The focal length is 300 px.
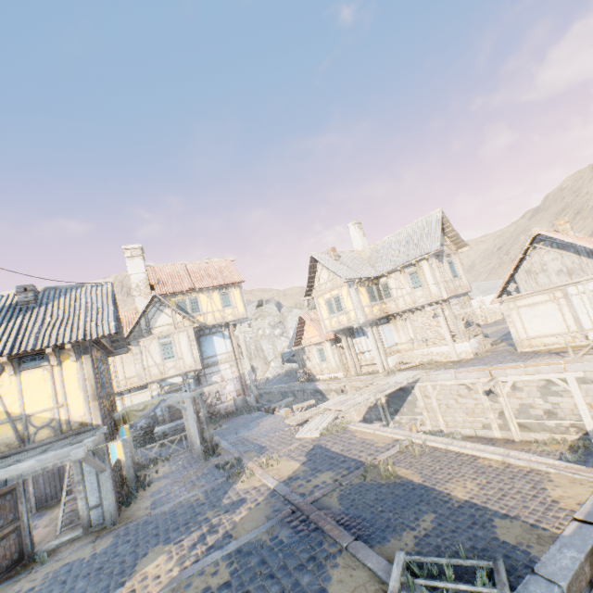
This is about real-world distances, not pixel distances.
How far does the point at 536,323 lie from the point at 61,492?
24596 millimetres

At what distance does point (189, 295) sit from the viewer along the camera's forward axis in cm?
2298

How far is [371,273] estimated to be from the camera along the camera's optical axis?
22203 mm

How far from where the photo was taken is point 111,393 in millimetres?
13695

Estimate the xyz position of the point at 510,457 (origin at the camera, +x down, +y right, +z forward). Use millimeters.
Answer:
(3721, 4965, 6863)

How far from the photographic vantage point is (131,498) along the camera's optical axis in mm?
10500

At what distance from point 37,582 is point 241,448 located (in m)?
7.18

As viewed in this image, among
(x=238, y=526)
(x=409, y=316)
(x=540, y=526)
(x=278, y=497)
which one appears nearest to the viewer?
(x=540, y=526)

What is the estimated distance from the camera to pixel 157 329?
21.2 m

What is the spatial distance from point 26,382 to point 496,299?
824 inches

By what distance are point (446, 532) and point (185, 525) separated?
257 inches

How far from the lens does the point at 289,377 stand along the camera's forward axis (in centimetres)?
3653

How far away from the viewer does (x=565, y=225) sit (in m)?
15.9

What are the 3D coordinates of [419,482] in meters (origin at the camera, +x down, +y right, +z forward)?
(4.37, 2.89, 6.97)

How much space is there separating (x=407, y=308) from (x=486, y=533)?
672 inches

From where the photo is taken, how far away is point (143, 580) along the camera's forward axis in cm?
621

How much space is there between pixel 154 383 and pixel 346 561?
18583mm

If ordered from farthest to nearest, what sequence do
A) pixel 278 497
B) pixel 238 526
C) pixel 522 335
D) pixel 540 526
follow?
pixel 522 335 > pixel 278 497 > pixel 238 526 > pixel 540 526

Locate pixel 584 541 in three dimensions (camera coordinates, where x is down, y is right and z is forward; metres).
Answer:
(3.56, 4.18, 4.31)

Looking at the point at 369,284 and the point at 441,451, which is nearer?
the point at 441,451

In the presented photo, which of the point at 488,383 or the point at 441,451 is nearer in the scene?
the point at 441,451

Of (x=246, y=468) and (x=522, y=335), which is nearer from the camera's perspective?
(x=246, y=468)

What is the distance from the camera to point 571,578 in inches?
154
